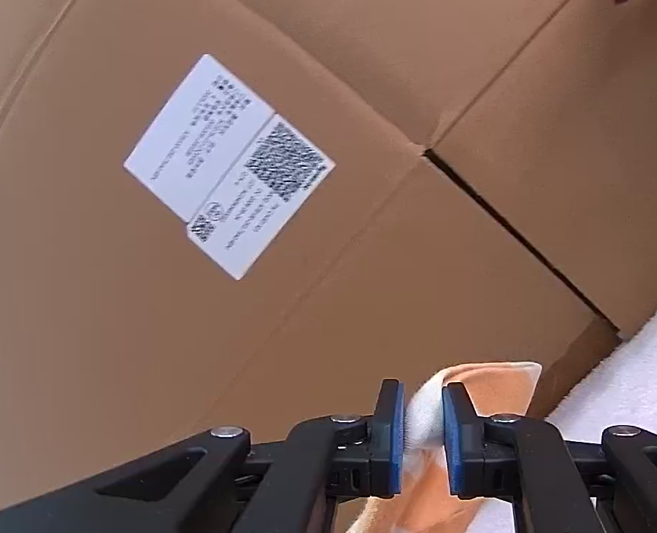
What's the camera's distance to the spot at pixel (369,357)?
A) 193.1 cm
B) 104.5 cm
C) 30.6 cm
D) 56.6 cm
C)
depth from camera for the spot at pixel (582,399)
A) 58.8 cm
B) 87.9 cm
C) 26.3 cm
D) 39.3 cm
C)
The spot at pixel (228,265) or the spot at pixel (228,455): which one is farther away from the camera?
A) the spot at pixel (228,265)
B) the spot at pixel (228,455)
A)
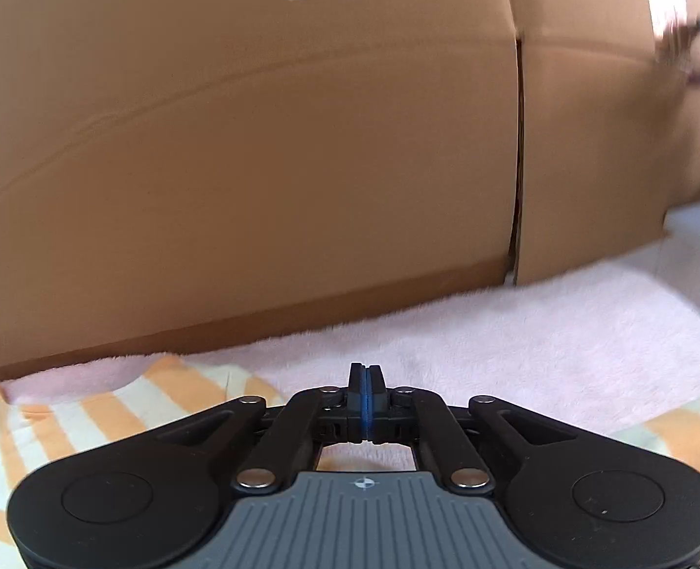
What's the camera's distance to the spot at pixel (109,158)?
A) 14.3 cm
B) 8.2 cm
A)
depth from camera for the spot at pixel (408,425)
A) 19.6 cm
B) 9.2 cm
B)
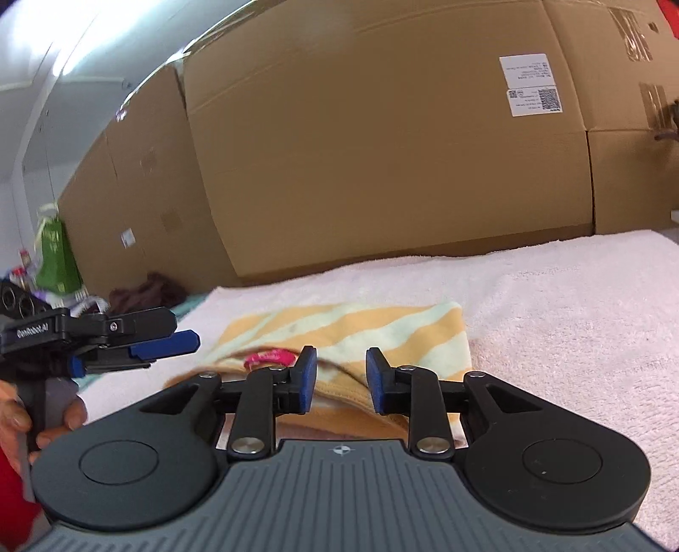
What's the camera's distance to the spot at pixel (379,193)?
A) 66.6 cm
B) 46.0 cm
B)
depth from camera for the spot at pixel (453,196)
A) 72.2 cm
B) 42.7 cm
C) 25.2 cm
B)
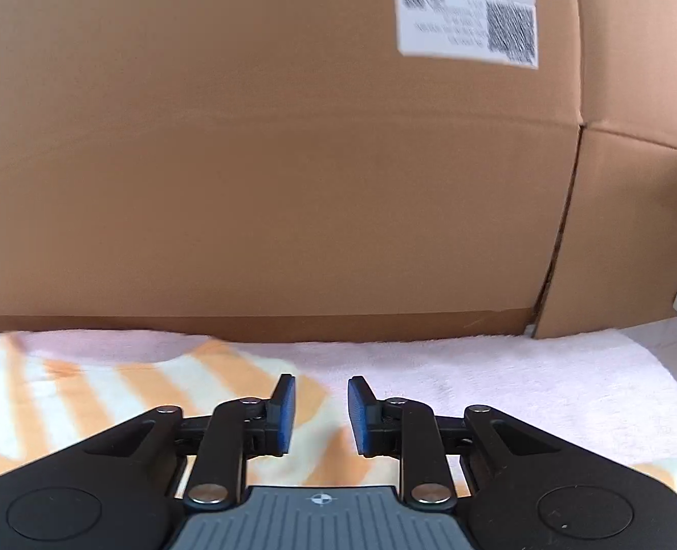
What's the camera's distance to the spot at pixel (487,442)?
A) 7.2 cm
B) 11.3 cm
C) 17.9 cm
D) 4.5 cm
A)
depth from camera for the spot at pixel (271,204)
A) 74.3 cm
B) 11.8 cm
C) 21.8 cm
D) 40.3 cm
C)
